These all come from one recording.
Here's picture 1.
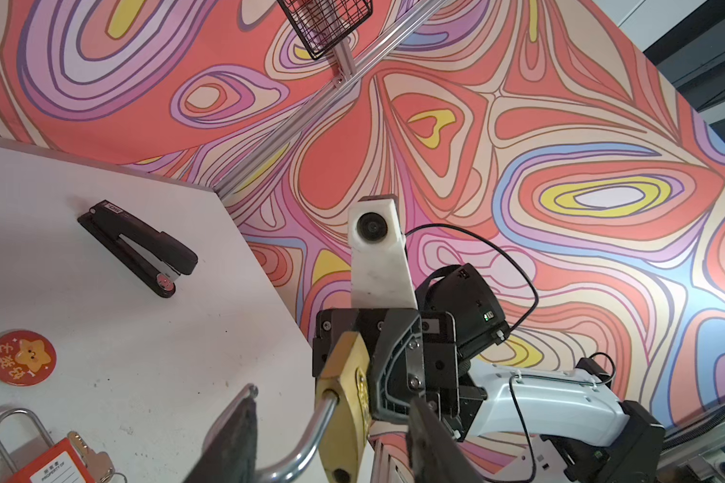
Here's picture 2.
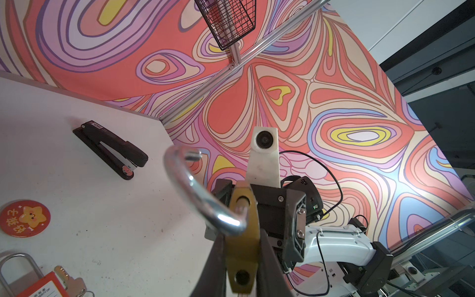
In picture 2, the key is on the left.
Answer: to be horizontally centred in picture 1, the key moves right.
